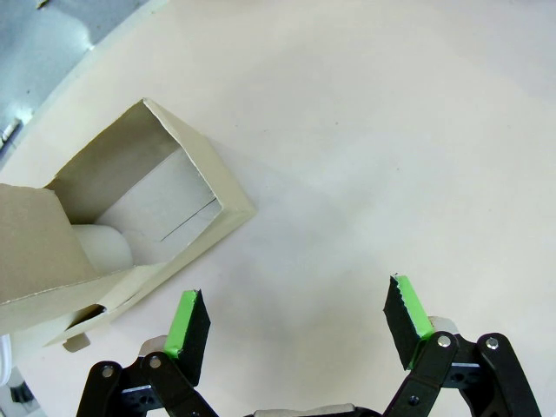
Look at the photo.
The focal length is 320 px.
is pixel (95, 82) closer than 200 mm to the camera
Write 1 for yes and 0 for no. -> 0
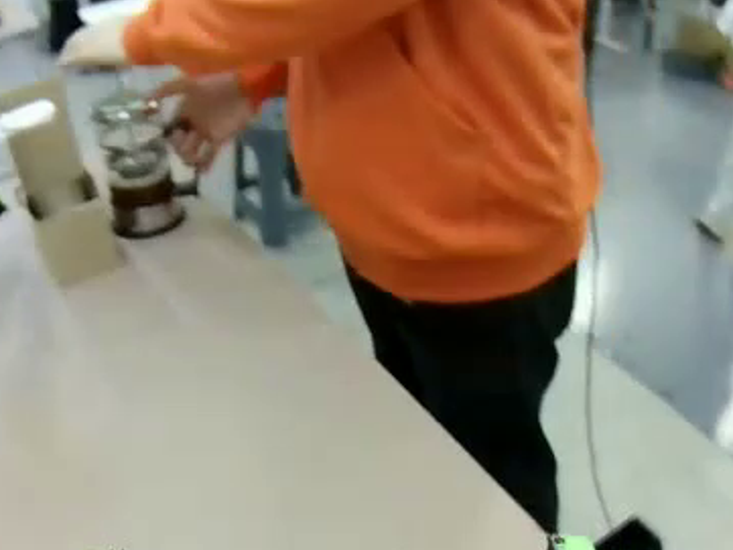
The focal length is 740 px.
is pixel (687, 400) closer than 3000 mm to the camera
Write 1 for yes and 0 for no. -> 1
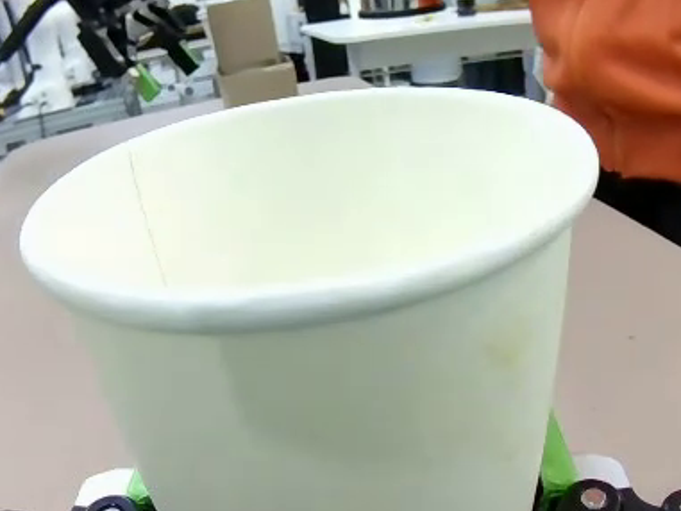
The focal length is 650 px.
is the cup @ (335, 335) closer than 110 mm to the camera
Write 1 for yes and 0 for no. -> 1
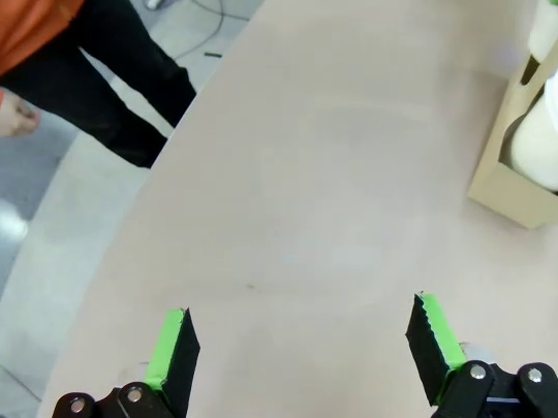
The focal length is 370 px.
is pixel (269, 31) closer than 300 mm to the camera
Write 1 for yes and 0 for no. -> 0
